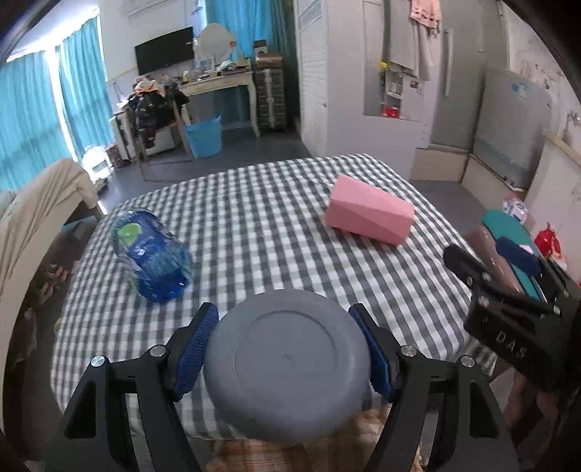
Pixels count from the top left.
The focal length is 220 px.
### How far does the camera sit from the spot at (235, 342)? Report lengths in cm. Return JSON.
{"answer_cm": 8.2}

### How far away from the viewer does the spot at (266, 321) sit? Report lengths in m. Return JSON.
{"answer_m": 0.087}

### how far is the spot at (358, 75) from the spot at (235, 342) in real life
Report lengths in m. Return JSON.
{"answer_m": 1.245}

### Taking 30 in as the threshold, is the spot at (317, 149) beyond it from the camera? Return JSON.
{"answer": true}

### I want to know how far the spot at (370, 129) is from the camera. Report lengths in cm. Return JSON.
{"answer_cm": 105.1}

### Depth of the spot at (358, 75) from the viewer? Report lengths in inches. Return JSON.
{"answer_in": 32.5}

